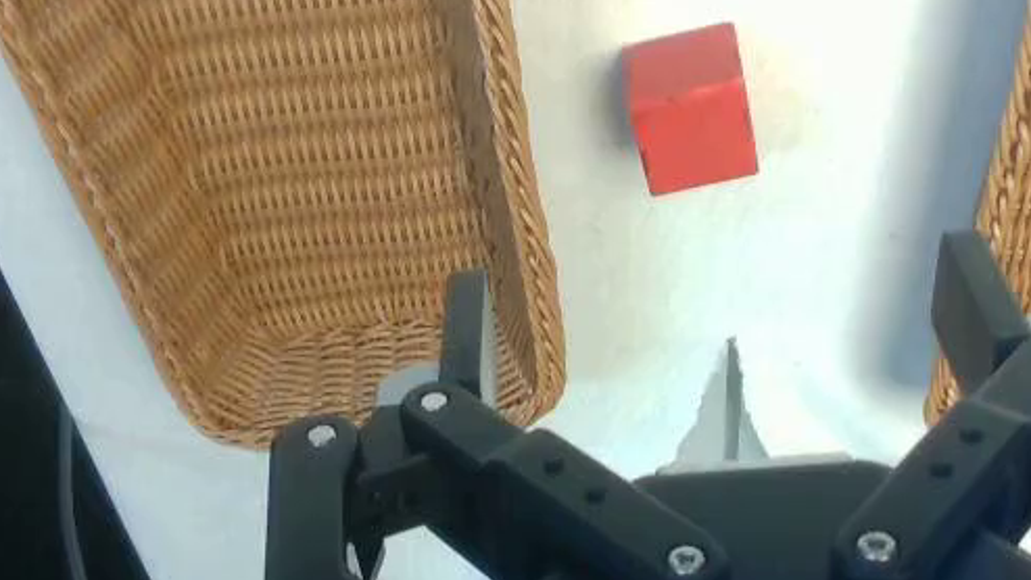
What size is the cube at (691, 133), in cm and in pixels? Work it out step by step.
True size ≈ 6.4 cm
Endpoints: (673, 37), (702, 186)
Apparent size = √((702 - 673)² + (186 - 37)²) = 152 px
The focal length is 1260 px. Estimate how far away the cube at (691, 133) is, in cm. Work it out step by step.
Depth = focal length · true size / apparent size = 1260 · 6.4 / 152 = 53.1 cm
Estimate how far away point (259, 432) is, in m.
0.644
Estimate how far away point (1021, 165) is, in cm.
55.1
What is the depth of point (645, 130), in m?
0.527
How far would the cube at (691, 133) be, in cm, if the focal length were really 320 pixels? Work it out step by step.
Depth = focal length · true size / apparent size = 320 · 6.4 / 152 = 13.5 cm
